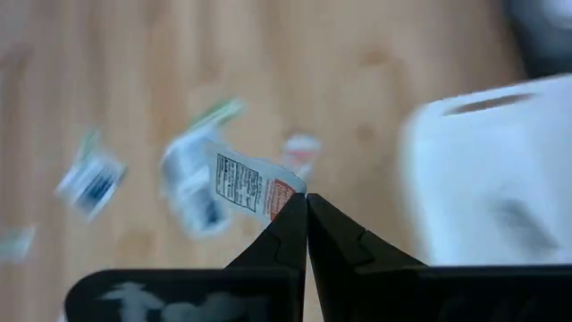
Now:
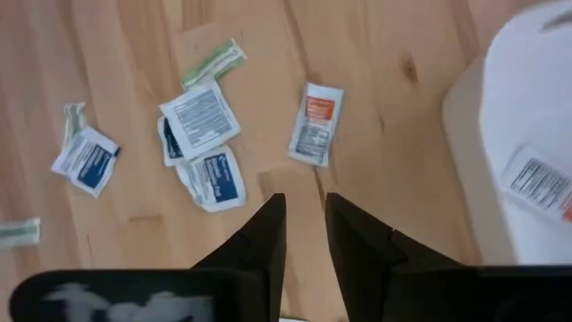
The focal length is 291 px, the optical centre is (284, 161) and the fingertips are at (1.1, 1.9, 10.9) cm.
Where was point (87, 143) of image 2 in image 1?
[93, 168]
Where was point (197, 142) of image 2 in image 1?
[194, 174]
